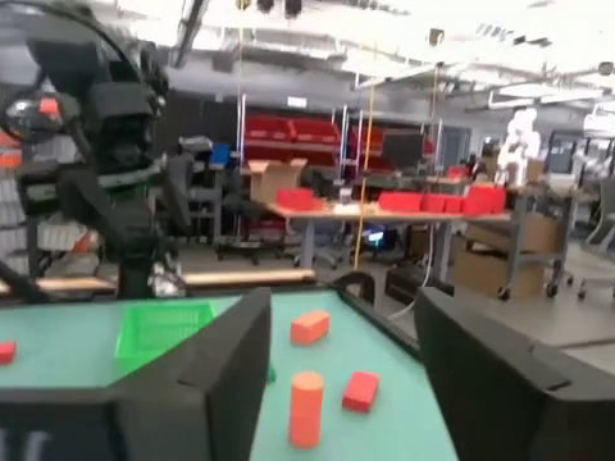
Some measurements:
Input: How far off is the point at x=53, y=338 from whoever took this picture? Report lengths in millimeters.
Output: The distance from the camera to the point at x=53, y=338 is 541 millimeters.
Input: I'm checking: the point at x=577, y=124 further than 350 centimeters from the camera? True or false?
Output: True.
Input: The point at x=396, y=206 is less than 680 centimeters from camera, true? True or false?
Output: True.
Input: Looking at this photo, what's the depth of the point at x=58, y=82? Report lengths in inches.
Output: Seen from the camera, the point at x=58, y=82 lies at a depth of 15.0 inches.
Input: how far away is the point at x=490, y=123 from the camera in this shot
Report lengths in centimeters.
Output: From the lens, the point at x=490, y=123 is about 527.3 centimeters away.
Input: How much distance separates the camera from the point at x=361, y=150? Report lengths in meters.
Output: The camera is separated from the point at x=361, y=150 by 4.512 meters.
